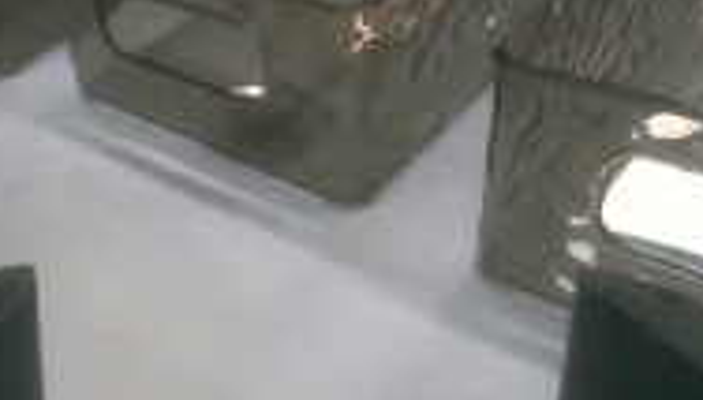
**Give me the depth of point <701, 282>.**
Around 22.1 cm.

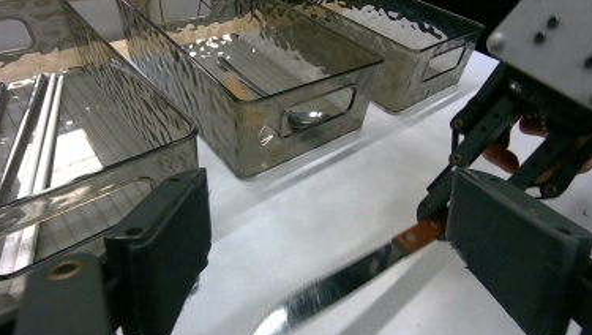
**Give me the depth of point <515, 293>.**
Around 7.2 cm.

